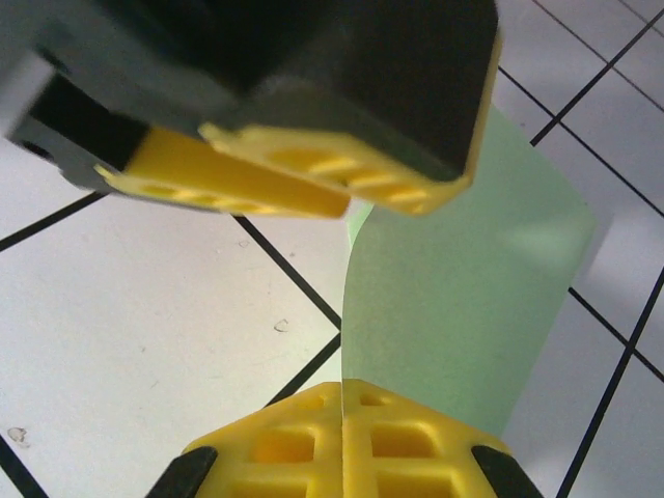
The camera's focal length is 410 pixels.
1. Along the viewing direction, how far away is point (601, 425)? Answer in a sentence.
In this image, the depth of point (601, 425) is roughly 17.0 centimetres.
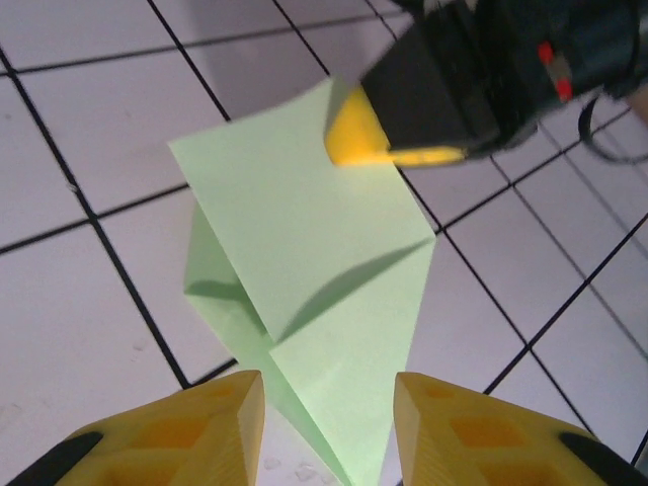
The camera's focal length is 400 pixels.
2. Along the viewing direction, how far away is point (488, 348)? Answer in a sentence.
In this image, the depth of point (488, 348) is roughly 26.3 centimetres.
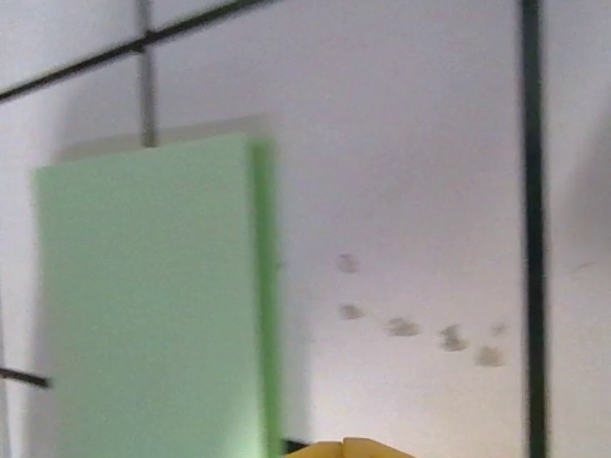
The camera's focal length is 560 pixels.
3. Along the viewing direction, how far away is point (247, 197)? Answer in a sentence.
In this image, the depth of point (247, 197) is roughly 13.0 centimetres.
